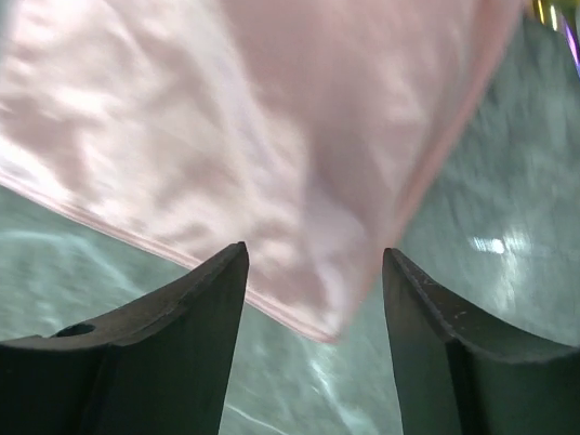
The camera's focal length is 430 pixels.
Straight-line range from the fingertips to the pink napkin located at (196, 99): 0.140 meters.
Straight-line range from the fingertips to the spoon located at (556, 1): 0.167 meters.
